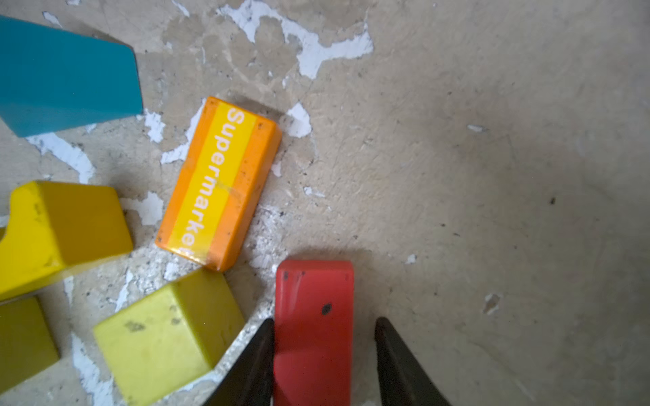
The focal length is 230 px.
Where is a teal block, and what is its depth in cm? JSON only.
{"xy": [67, 77], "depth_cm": 8.7}
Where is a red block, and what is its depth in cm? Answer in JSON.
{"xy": [313, 298], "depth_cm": 8.4}
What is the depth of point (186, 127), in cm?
10.2
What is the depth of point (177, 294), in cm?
7.1
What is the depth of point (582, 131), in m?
0.098
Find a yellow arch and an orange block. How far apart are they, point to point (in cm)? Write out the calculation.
Yellow arch: at (59, 232), depth: about 7.6 cm
Orange block: at (217, 183), depth: about 8.7 cm
Offset across the image: about 5.0 cm
Depth offset = 8.7 - 7.6 = 1.1 cm
Total distance = sqrt(offset across the image^2 + depth offset^2) = sqrt(5.0^2 + 1.1^2) = 5.1 cm
